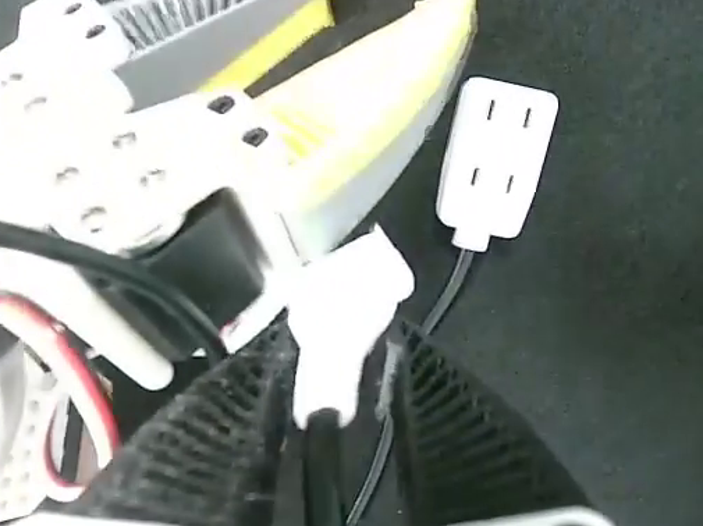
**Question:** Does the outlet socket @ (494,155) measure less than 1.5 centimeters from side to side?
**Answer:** no

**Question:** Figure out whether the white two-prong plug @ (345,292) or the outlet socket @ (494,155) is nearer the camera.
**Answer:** the white two-prong plug

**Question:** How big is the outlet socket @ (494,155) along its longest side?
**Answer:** 5.7 centimeters

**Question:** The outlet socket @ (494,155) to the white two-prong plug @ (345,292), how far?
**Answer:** 10.3 centimeters

